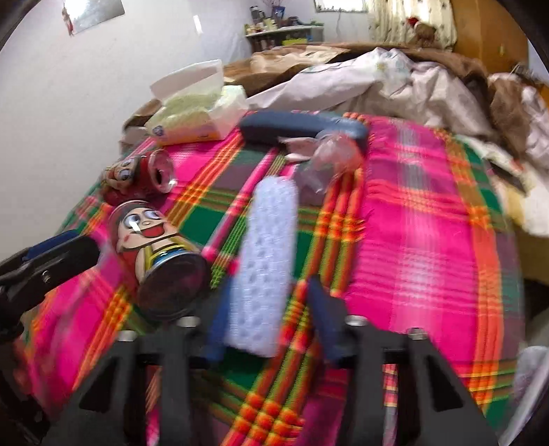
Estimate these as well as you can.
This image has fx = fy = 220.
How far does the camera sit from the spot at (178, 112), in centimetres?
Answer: 25 centimetres
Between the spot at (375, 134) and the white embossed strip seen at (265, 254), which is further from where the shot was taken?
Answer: the spot at (375, 134)
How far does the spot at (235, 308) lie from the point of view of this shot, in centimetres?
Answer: 9 centimetres
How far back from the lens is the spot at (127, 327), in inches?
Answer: 5 inches
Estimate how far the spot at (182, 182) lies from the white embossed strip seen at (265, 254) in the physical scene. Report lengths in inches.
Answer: 6 inches
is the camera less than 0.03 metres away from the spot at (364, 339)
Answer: no
